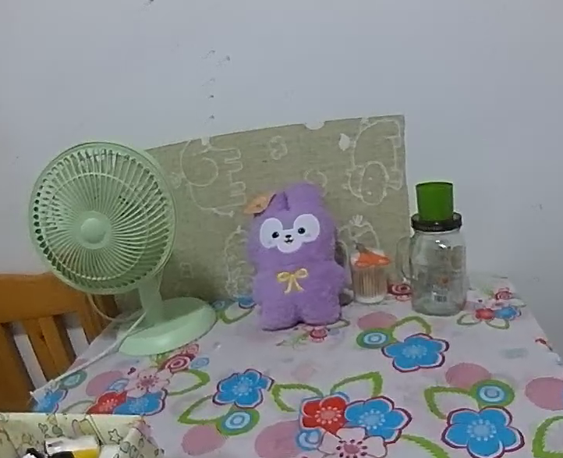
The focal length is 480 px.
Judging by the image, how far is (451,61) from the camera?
703 mm

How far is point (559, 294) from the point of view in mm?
764

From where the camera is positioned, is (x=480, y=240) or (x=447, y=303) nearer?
(x=447, y=303)

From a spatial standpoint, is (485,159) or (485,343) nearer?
(485,343)

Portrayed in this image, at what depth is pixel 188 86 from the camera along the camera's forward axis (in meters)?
0.779

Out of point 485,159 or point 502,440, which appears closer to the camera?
point 502,440

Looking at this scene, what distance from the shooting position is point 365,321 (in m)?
0.685

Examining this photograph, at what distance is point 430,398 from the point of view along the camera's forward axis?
47.8 cm

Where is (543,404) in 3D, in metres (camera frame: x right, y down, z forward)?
(0.273, 0.177, 0.424)

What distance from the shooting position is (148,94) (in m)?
0.792

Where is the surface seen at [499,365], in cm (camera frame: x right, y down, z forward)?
(25.8, 15.7, 51.2)

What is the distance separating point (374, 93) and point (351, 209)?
197mm

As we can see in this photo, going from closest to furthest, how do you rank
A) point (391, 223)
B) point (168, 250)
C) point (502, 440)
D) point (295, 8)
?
point (502, 440)
point (168, 250)
point (295, 8)
point (391, 223)

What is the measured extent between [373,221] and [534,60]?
38.7 cm

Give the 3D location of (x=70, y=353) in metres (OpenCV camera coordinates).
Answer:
(-0.459, 0.240, 0.936)

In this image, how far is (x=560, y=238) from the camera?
0.740 metres

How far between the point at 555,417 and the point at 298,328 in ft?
1.298

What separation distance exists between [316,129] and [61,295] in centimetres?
56.9

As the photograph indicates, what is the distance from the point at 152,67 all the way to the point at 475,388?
27.53 inches

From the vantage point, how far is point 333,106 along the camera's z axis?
0.756 m

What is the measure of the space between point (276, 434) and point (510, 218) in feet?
1.765

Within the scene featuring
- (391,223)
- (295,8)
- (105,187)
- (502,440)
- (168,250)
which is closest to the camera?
(502,440)

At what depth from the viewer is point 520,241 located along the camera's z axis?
755 mm
